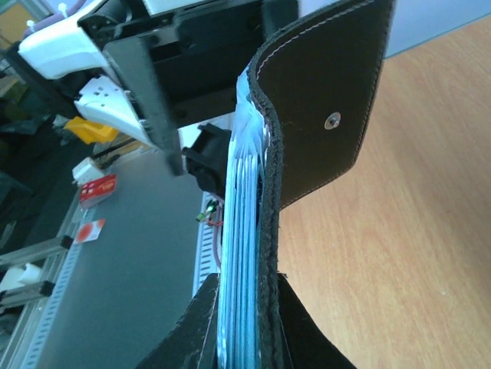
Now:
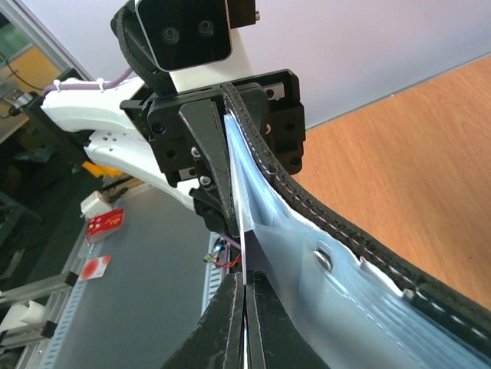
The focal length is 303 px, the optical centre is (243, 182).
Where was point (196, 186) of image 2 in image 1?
[190, 144]
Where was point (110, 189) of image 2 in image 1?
[102, 156]
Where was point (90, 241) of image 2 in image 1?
[84, 205]
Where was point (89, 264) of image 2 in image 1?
[83, 228]
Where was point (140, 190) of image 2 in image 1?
[132, 156]
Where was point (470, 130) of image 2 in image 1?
[457, 93]
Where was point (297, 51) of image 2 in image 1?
hidden
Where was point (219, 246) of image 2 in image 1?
[211, 207]
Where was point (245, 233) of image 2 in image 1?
moved
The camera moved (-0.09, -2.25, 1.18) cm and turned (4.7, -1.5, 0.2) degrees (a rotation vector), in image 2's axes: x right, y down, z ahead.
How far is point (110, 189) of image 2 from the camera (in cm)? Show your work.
Same point in image 1: (102, 156)
Lens distortion: small
With the camera's turn undone = (102, 156) rotated by (-4.7, 1.5, -0.2) degrees = (112, 182)
Disparity in y = 182 - 189 = -7 px, too small to triangulate
Depth ≈ 94.4 cm
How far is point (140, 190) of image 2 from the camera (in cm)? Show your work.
Same point in image 1: (132, 156)
Lens distortion: small
With the camera's turn undone = (132, 156) rotated by (-4.7, 1.5, -0.2) degrees = (141, 181)
Disparity in y = 181 - 190 = -9 px, too small to triangulate
Depth ≈ 84.1 cm
